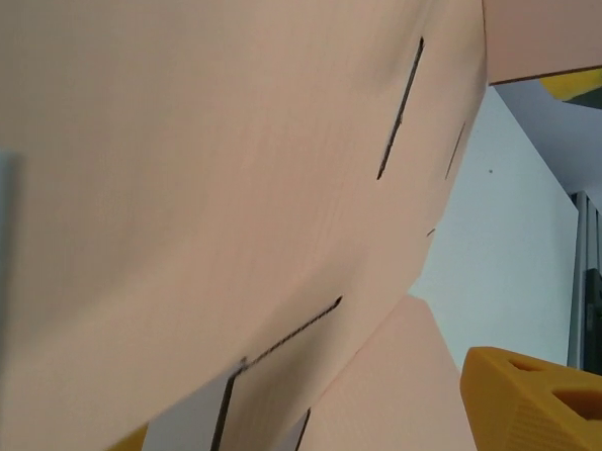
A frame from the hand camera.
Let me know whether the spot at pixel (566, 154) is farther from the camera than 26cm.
Yes
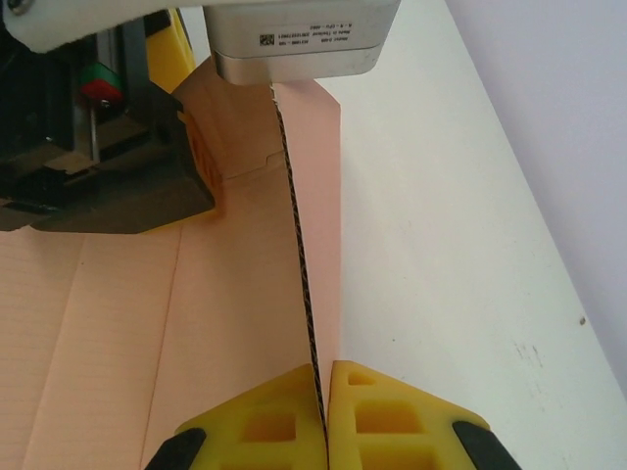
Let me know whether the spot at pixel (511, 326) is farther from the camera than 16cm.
Yes
